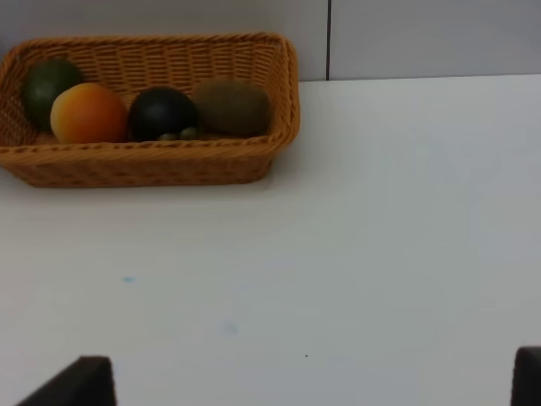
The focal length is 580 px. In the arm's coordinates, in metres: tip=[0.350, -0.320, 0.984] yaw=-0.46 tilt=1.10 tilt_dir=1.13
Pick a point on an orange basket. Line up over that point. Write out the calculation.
Orange basket: pixel (142, 158)
Spot straight below the gripper: below the image
Offset right in the image ≈ -0.138 m
Offset up in the image ≈ 0.312 m
Image right, in the arm's axes = (cos(yaw), sin(yaw)) = (cos(-0.46), sin(-0.46)) = (0.896, -0.444)
Image up, in the arm's axes = (-sin(yaw), cos(yaw)) = (0.444, 0.896)
Move = offset right × image right + offset up × image up = -0.138 × (0.896, -0.444) + 0.312 × (0.444, 0.896) = (0.015, 0.341) m
New position = tip + move = (0.350, -0.320) + (0.015, 0.341) = (0.365, 0.021) m
Length of the move = √(0.015² + 0.341²) = 0.341 m
Lined up before moving (within 0.02 m)? 0.341 ≥ 0.02, so no
